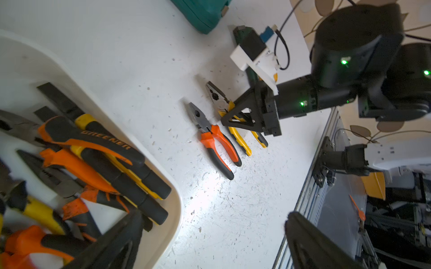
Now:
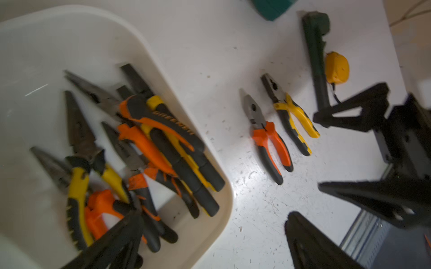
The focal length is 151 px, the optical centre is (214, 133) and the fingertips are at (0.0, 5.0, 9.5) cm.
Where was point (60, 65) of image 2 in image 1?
out of view
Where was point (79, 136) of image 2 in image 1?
out of view
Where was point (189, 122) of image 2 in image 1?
[124, 136]
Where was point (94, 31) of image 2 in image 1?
out of view
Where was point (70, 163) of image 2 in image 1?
out of view
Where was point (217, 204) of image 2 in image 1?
[165, 211]
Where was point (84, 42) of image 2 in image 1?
out of view
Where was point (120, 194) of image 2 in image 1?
[52, 226]
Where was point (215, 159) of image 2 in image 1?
[157, 168]
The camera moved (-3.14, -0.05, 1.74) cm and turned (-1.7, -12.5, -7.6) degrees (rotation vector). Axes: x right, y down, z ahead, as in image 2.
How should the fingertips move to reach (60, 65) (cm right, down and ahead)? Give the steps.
In image 1: out of view, so can't triangulate
Depth by eye ≈ 15.9 cm
Right of the camera ≈ -16.3 cm
Down from the camera ≈ -6.8 cm
From the fingertips = (right, down, depth) - fingertips = (-16.3, -6.8, 15.9) - (0.0, 5.0, 9.5) = (-16.3, -11.8, 6.4) cm
Would closing now pinch that exact spot? no
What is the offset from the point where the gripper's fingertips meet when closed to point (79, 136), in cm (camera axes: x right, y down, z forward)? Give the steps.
In image 1: out of view, so can't triangulate
Depth by eye ≈ 15.8 cm
Right of the camera = (x - centre x) · depth / focal length = (79 - 214) · 15.8 / 151 = -14.1 cm
Down from the camera = (y - centre y) · depth / focal length = (136 - 133) · 15.8 / 151 = 0.3 cm
From the fingertips = (right, down, depth) - fingertips = (-14.1, 0.3, 15.8) - (0.0, 5.0, 9.5) = (-14.1, -4.7, 6.3) cm
Would closing now pinch that exact spot? no
